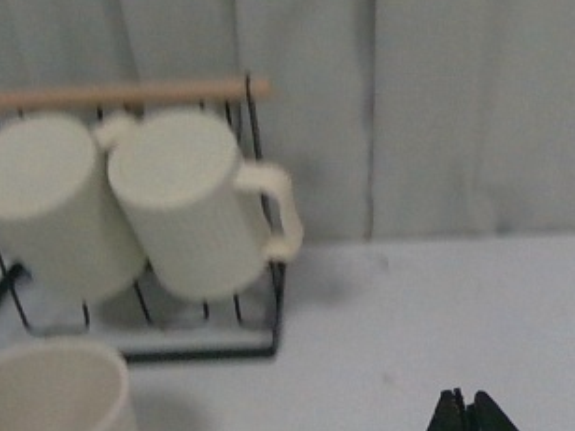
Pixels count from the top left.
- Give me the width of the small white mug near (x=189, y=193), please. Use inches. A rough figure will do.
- 3 inches.
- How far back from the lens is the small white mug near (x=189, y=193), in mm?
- 406 millimeters.
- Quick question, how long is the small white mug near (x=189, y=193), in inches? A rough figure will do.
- 5 inches.
